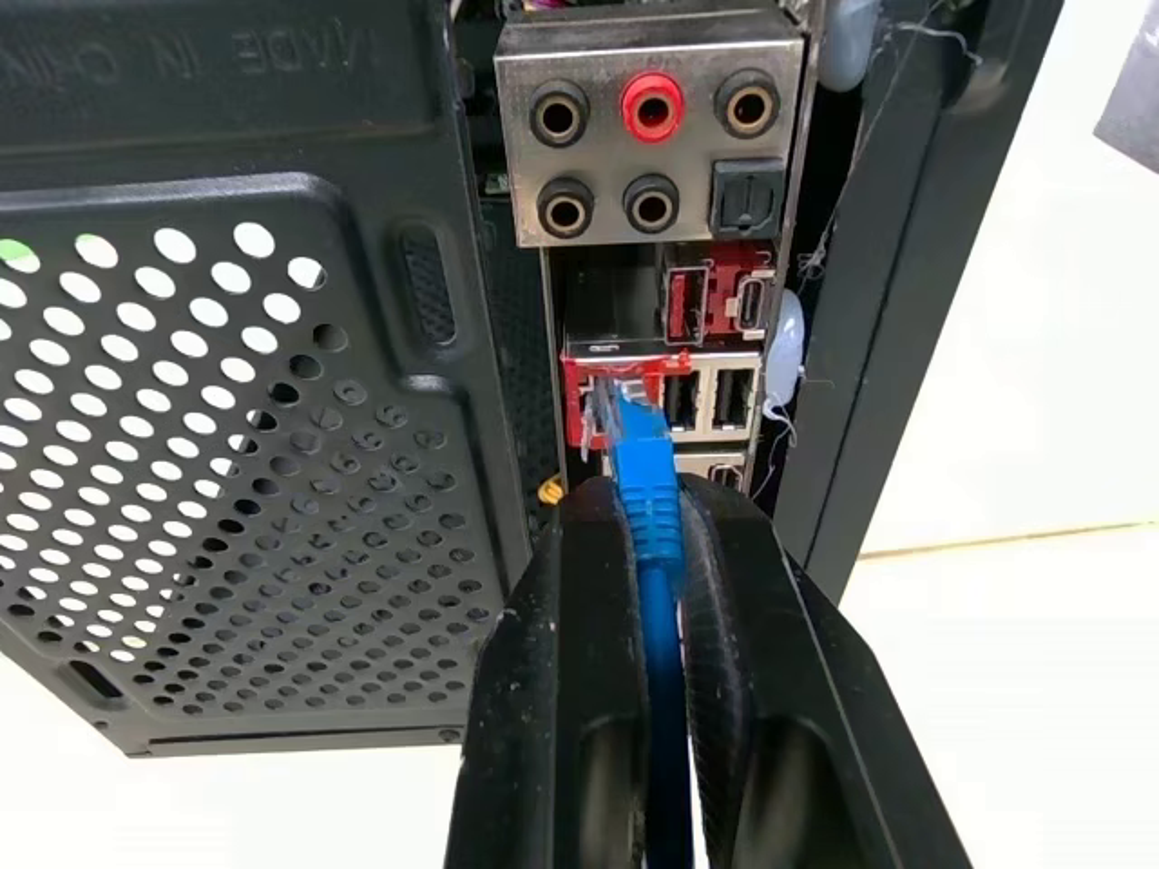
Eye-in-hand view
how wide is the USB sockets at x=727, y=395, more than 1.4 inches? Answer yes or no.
No.
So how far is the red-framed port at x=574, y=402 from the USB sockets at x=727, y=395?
1.0 inches.
